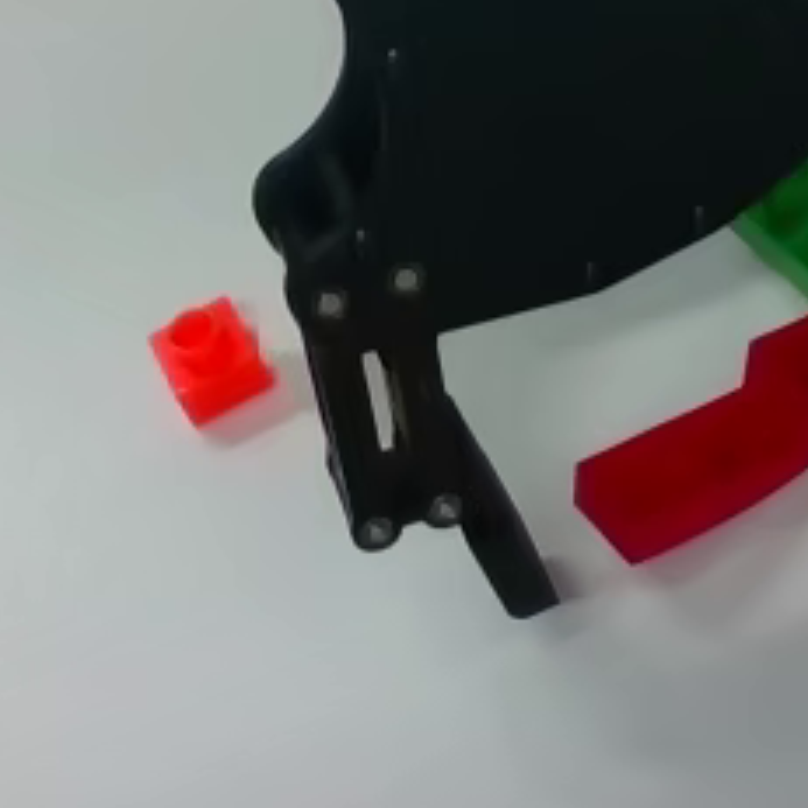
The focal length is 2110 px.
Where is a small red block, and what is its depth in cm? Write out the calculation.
Pixel: (211, 355)
Endpoints: (188, 312), (235, 406)
Size in the image = √((235 − 188)² + (406 − 312)²) = 105 px
Actual size ≈ 1.8 cm
Depth = focal length × actual size / size in the image = 2110 × 1.8 / 105 = 36.2 cm
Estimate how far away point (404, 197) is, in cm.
24.2
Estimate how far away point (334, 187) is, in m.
0.251
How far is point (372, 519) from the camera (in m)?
0.280
